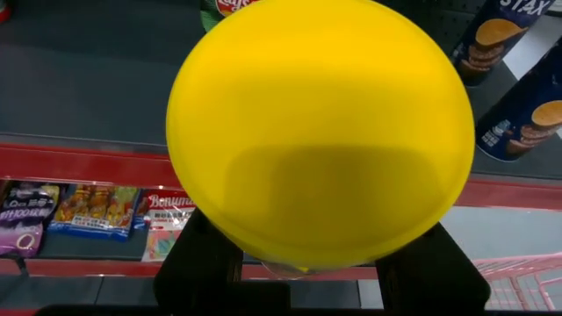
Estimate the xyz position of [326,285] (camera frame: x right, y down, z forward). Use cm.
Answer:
(16.1, 42.8, 100.7)

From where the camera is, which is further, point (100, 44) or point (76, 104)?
point (100, 44)

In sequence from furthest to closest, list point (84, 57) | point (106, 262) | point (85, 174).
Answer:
1. point (106, 262)
2. point (84, 57)
3. point (85, 174)

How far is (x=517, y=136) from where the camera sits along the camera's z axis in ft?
1.09

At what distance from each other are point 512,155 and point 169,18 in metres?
0.52

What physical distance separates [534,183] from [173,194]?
2.096 feet

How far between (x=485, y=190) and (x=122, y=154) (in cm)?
41.4

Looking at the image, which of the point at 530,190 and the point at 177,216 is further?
the point at 177,216

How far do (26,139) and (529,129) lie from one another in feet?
1.73

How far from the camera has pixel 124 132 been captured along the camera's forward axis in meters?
0.31

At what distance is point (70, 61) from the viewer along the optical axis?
367mm

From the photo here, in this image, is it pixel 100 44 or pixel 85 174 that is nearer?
pixel 85 174

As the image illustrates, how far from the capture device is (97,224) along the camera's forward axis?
24.42 inches

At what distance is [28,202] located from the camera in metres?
0.64

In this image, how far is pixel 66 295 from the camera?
2.964 feet

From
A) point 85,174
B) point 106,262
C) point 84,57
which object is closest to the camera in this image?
point 85,174

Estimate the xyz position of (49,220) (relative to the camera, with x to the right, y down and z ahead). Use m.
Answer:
(-0.500, 0.127, 0.633)

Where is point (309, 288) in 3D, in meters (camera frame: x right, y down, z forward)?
(0.102, 0.431, 0.992)

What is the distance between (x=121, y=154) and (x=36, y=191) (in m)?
0.54

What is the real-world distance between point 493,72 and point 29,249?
932 millimetres

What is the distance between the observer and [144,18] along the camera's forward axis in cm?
44.3

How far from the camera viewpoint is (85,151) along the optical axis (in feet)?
0.96

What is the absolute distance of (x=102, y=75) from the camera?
359 mm
